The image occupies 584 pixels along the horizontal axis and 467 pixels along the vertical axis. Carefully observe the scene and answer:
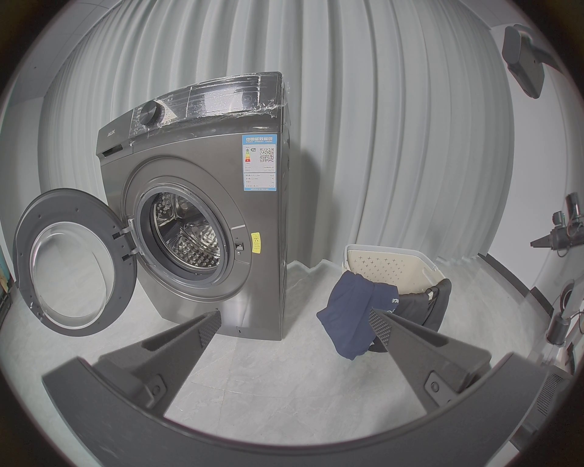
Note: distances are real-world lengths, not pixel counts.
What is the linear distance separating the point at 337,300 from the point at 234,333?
43.1 centimetres

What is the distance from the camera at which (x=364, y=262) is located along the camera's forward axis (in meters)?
0.649

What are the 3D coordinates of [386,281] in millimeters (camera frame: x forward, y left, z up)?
(671, -455, -235)

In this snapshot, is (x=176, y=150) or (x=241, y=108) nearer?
(x=241, y=108)

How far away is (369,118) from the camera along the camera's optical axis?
632 millimetres

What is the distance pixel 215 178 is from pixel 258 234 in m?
0.153

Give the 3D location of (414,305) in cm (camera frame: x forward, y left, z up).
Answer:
(38.9, -38.5, -22.8)

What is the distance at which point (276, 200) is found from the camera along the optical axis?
1.039 ft

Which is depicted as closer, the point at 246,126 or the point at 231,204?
the point at 246,126

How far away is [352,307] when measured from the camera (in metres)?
0.412

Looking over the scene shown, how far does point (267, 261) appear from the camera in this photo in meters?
0.383

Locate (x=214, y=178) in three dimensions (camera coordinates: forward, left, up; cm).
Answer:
(30.2, 16.2, 11.5)

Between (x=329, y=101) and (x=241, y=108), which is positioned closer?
(x=241, y=108)

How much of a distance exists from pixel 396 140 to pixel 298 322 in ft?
3.446

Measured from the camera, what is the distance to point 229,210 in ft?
1.100

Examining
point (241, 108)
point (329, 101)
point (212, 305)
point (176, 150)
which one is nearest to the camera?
point (241, 108)

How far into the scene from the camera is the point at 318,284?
898 mm

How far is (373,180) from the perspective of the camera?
2.741 ft

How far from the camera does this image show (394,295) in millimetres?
382

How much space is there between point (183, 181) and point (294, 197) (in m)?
0.606

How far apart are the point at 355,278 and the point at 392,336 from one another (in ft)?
1.278

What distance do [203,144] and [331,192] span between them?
75.1 centimetres

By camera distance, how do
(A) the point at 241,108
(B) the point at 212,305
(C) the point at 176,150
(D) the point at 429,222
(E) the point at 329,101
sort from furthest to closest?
1. (D) the point at 429,222
2. (E) the point at 329,101
3. (B) the point at 212,305
4. (C) the point at 176,150
5. (A) the point at 241,108
